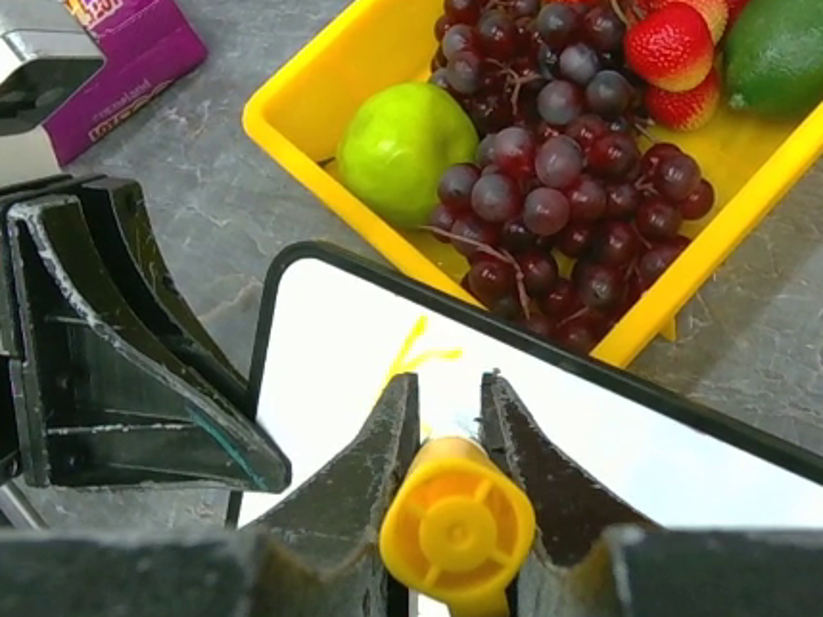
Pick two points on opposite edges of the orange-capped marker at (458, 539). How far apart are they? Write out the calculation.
True span ≈ 1.4 cm
Opposite edges: (417, 591), (507, 480)
Span in pixels = √((507 - 417)² + (591 - 480)²) = 143 px
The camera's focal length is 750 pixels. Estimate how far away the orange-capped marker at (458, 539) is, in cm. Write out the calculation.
Distance from the camera = focal length × true span / span in pixels = 750 × 1.4 / 143 = 7.3 cm
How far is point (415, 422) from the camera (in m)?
0.125
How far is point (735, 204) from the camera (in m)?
0.304
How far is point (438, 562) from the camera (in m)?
0.075
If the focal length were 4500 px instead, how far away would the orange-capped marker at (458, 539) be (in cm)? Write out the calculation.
Distance from the camera = focal length × true span / span in pixels = 4500 × 1.4 / 143 = 44.1 cm
